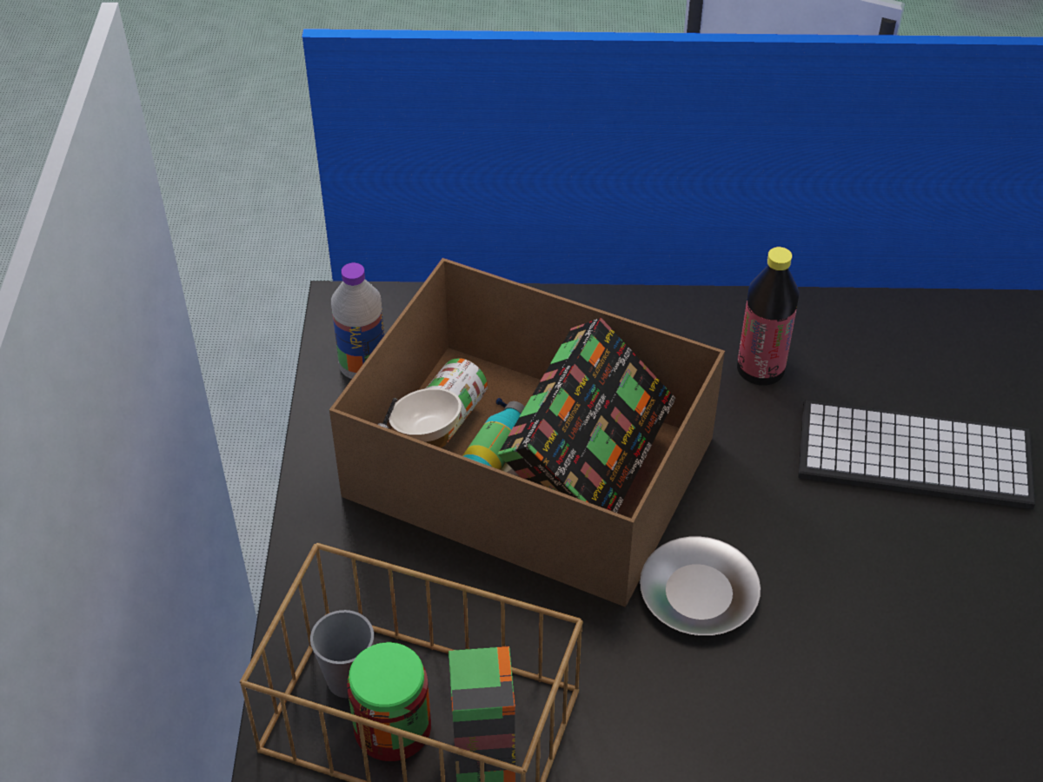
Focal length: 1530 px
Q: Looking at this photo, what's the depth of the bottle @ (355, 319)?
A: roughly 2.03 meters
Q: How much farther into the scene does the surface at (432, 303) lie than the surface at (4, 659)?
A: roughly 0.51 meters
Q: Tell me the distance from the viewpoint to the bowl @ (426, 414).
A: roughly 1.95 meters
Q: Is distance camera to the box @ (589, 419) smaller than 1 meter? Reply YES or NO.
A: NO
